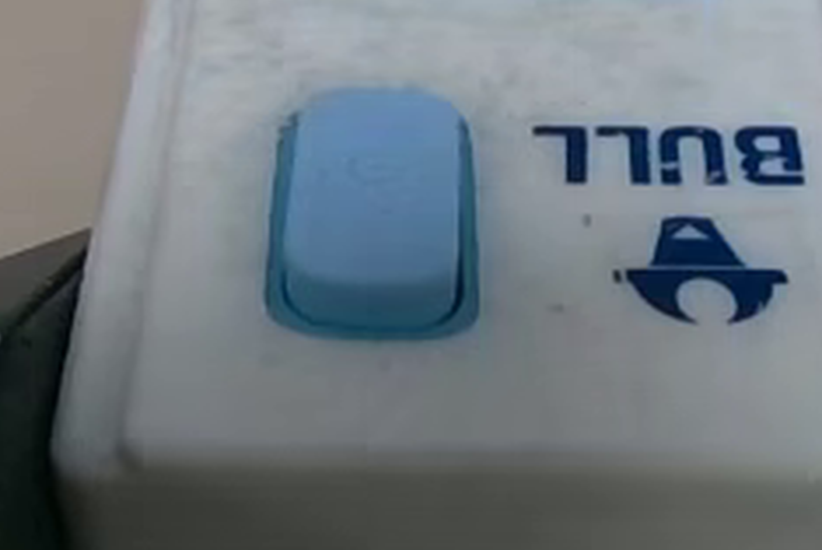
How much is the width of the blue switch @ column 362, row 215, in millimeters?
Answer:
12 mm
